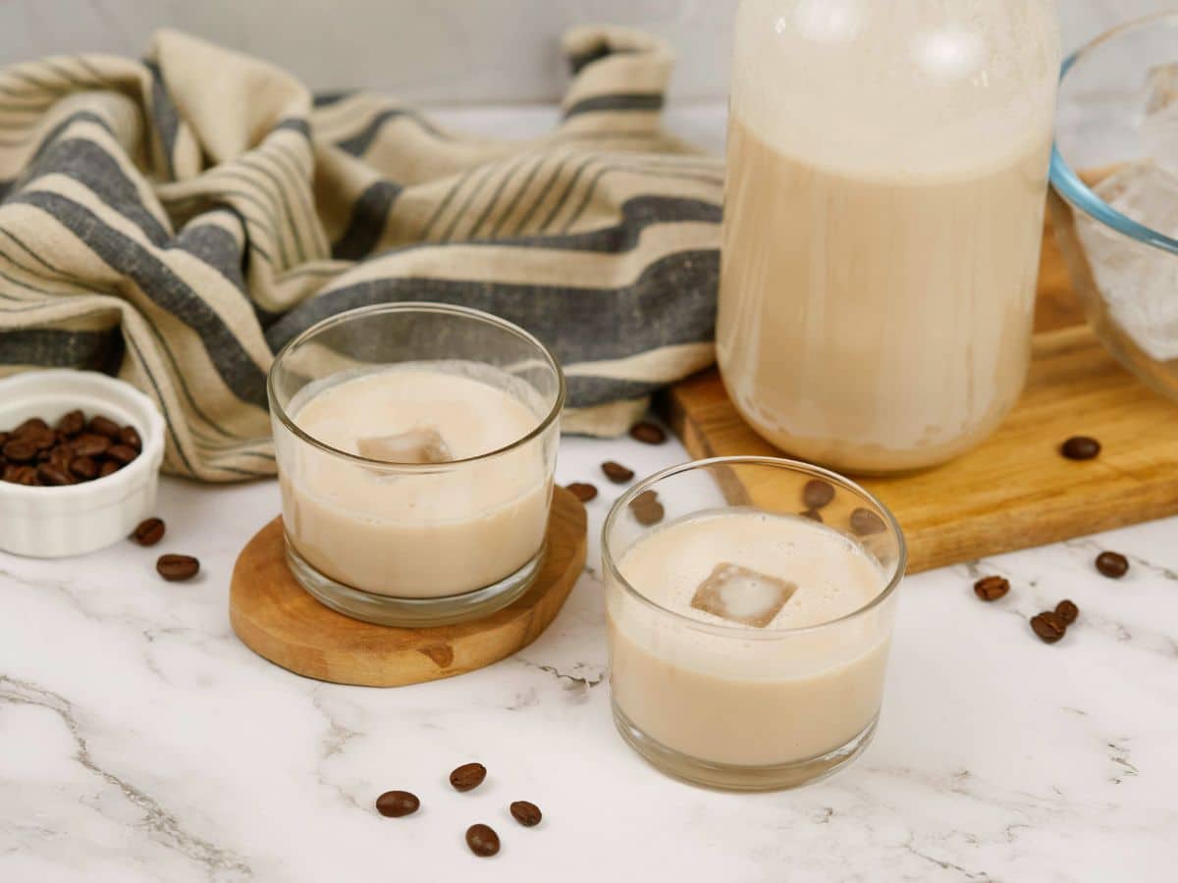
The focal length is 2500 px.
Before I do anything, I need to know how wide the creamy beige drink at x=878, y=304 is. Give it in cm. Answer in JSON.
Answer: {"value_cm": 9.5}
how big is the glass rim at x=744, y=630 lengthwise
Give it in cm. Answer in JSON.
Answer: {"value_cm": 8.1}
